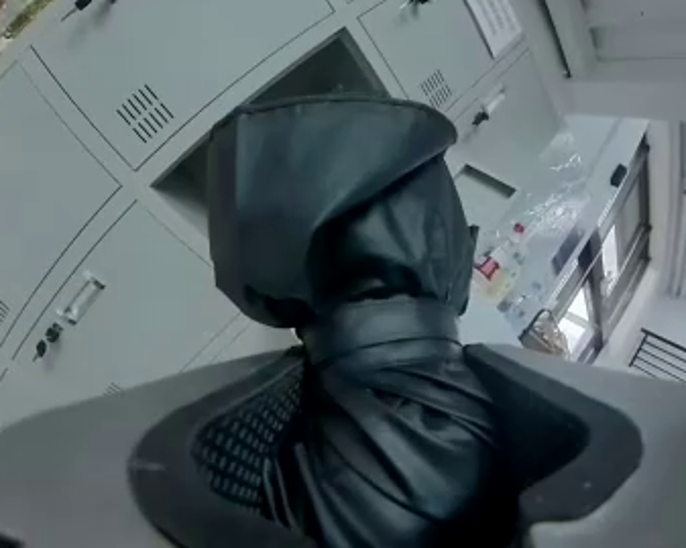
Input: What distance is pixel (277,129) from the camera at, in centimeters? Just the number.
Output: 9
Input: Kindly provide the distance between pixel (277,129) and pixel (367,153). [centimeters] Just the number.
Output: 3
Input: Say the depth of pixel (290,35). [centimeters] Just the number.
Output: 40
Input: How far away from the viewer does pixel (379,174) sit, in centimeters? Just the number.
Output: 9
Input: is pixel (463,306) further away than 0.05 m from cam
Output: yes
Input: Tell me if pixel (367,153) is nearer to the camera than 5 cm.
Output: no
